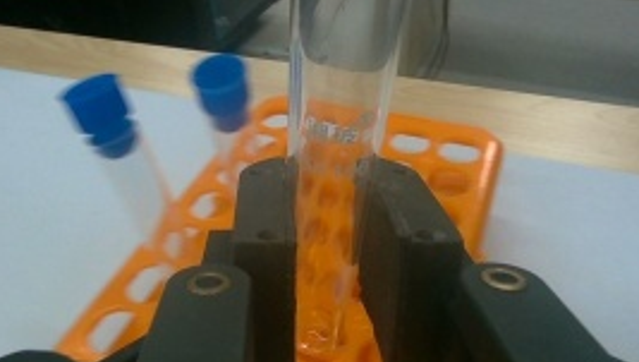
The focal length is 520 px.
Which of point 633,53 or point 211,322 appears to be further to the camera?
point 633,53

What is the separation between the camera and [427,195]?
92 millimetres

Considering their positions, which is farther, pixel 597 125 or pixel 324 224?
pixel 597 125

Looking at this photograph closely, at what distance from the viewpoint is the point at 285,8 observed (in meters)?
2.16

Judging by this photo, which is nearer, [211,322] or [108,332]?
[211,322]

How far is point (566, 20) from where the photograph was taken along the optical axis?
1951 mm

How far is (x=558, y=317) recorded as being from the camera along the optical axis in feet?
0.22

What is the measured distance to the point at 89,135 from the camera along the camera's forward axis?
0.458 ft

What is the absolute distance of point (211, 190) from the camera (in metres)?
0.23

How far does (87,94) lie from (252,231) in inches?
3.23

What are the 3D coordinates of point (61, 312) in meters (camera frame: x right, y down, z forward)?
(-0.125, 0.064, 0.241)

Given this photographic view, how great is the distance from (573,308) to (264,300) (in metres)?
0.20

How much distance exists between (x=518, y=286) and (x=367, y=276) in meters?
0.03

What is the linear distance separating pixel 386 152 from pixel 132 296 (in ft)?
0.42

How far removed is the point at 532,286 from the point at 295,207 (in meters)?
0.04

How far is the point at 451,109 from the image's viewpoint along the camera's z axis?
1.264 feet

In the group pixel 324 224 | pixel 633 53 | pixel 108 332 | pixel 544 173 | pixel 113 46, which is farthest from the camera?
pixel 633 53

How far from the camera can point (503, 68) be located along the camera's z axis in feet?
5.68

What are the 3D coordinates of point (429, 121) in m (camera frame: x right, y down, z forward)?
(0.053, -0.029, 0.257)

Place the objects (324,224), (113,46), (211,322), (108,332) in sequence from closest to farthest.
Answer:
(211,322)
(324,224)
(108,332)
(113,46)

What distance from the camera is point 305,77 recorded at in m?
0.07

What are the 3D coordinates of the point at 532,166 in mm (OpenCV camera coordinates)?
(120, -8, 304)

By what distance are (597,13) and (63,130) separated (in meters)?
2.09
